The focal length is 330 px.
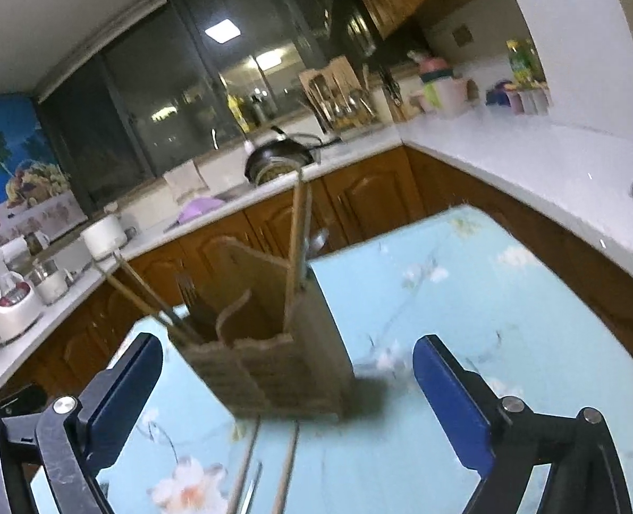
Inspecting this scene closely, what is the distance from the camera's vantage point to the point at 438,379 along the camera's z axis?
0.304 ft

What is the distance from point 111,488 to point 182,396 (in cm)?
17.5

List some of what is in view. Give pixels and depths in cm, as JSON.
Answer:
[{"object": "fork", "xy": [187, 290], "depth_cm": 32.6}]

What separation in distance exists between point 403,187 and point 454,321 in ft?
3.334

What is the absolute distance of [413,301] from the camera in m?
0.411

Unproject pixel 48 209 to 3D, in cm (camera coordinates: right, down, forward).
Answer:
(-179.0, -30.8, 164.4)

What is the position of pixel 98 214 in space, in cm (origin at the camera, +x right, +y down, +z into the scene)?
(-158.4, -30.2, 200.0)

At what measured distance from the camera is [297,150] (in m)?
1.371

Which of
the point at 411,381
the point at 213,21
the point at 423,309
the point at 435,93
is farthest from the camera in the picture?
the point at 213,21

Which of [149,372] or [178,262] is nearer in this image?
[149,372]

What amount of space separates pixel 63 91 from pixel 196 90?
1158 millimetres

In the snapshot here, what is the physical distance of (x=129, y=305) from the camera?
1.394m

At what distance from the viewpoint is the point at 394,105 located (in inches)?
58.21

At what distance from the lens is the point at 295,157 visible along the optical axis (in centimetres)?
135.1

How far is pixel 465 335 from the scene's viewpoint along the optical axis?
0.321 meters

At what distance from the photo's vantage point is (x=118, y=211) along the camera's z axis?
1.895 m

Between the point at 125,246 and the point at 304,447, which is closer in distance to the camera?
the point at 304,447

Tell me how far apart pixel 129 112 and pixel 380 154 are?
1.702m
